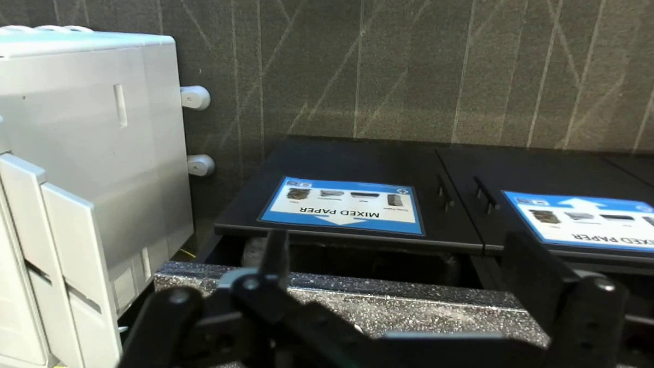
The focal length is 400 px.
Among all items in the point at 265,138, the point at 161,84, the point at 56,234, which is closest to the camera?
the point at 56,234

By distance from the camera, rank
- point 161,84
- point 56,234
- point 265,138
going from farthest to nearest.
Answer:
1. point 265,138
2. point 161,84
3. point 56,234

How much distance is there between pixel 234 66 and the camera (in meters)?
1.270

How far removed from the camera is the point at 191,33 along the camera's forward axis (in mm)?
1248

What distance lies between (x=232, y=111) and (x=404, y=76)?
564 mm

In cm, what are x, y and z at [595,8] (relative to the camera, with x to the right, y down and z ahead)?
(73.5, -48.0, 111.4)

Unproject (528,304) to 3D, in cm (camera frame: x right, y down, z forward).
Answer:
(7.1, 4.2, 14.1)

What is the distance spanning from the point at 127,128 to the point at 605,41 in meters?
1.314

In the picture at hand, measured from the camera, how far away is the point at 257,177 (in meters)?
0.904

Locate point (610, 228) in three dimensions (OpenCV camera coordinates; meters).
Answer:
(0.505, 0.080, 0.723)

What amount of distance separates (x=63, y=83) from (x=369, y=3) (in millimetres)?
816

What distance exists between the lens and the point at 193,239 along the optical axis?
4.943 ft

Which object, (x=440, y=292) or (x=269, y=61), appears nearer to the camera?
(x=440, y=292)

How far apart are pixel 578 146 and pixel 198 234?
1328 millimetres

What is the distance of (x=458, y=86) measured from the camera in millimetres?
1224

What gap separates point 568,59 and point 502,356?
1321mm

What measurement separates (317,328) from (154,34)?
54.58 inches

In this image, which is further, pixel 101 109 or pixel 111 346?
pixel 101 109

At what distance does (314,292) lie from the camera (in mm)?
505

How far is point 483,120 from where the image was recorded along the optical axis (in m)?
1.253

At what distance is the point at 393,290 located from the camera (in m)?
0.509

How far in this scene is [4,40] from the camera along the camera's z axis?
673 millimetres

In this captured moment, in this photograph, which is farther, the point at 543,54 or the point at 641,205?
the point at 543,54
